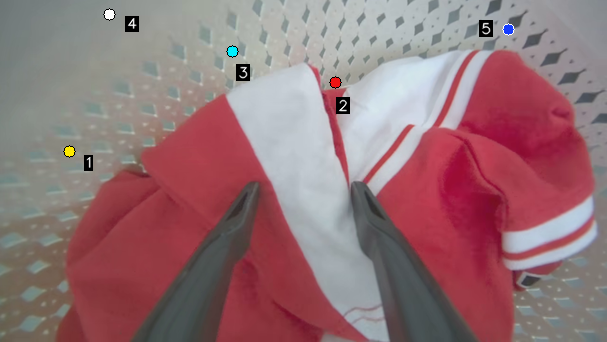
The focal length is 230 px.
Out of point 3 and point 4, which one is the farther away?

point 3

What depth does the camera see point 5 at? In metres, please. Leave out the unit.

0.116

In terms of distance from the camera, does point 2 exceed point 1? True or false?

True.

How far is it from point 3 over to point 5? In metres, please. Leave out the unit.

0.146

